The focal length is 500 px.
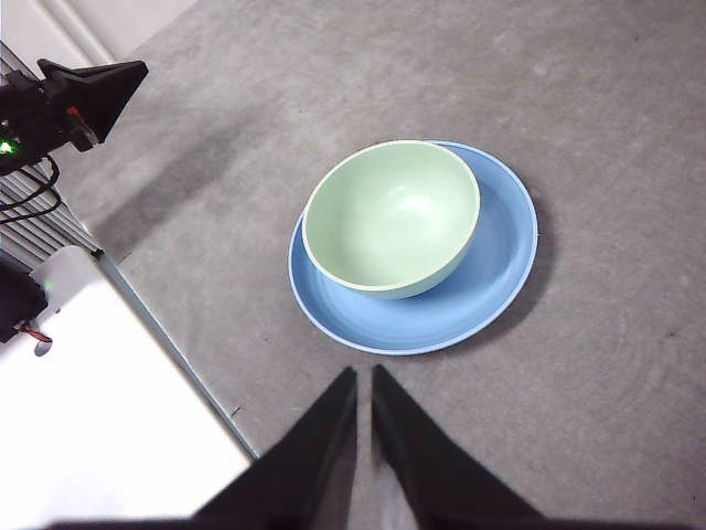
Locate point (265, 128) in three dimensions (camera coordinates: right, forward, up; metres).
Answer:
(-0.106, 0.546, 0.148)

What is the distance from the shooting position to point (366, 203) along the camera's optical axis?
1.381 feet

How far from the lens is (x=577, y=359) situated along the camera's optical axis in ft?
1.093

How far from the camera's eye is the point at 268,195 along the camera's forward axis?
1.618 ft

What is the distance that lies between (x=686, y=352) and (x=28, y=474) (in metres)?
0.501

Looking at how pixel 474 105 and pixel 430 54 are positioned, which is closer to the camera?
pixel 474 105

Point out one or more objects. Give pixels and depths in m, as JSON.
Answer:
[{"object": "blue plate", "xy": [498, 277], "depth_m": 0.372}]

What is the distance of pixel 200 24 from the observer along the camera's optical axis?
696mm

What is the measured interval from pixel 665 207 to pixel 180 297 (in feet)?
1.339

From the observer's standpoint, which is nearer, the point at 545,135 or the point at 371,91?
the point at 545,135

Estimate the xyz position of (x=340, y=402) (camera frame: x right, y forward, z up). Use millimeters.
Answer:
(-4, 100, -28)

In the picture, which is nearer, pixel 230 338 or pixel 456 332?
pixel 456 332

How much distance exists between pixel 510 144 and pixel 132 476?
0.412 m

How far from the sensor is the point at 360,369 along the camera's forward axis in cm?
37.5

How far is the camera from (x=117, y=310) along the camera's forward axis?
469 millimetres

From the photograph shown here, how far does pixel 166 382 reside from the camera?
0.414 m

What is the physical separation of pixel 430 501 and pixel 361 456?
11.40 inches

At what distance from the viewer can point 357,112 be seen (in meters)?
0.519
